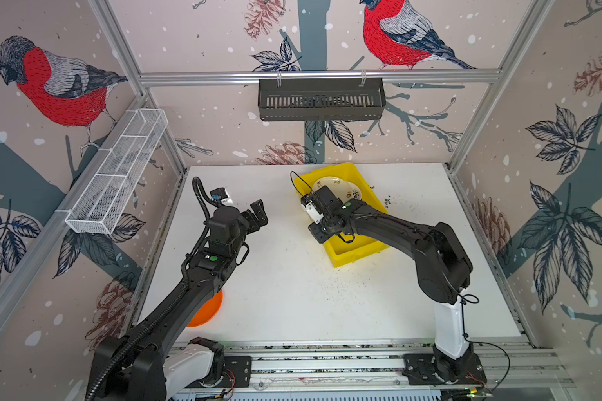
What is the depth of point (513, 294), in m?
0.928
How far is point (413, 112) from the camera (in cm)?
111.0
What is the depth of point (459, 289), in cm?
53.4
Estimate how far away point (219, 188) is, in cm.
71.9
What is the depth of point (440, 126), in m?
1.147
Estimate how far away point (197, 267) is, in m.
0.585
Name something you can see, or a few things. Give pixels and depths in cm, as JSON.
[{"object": "black hanging wire basket", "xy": [281, 100], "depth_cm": 96.9}]
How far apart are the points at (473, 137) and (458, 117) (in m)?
0.113
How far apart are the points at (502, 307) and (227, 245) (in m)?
0.840
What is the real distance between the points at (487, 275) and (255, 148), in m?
0.977
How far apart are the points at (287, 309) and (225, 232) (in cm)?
38.4
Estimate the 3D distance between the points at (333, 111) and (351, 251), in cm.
53.6
